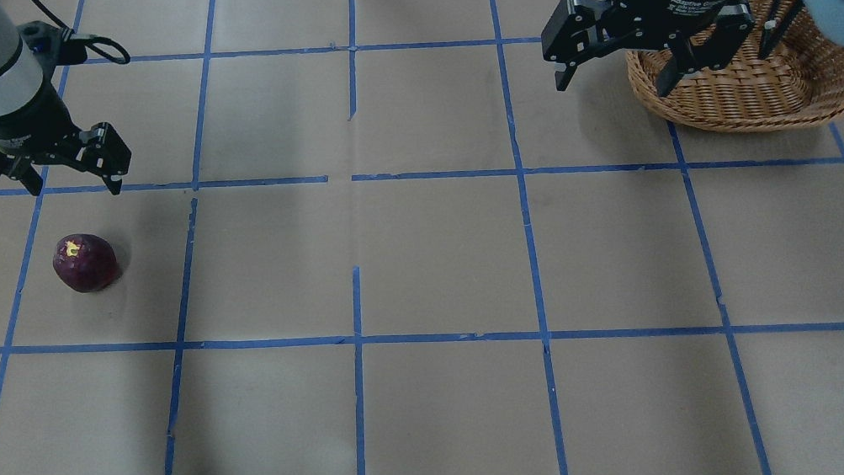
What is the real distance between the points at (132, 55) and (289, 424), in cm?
64.7
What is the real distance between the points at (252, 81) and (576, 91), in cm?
51.8
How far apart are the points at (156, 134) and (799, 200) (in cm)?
95.9
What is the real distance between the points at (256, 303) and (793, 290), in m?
0.72
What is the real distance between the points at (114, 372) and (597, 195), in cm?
71.5
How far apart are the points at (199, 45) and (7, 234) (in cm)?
42.2
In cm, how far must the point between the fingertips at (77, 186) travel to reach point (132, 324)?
23.1
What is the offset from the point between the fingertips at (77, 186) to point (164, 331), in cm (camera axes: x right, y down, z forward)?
6.1, 19.8, 12.8
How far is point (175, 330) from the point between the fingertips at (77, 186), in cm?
24.7
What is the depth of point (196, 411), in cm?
76.0
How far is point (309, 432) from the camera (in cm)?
74.1
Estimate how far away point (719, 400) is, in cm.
73.4
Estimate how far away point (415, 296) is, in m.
0.80
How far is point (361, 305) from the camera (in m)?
0.80
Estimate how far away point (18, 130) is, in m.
0.53
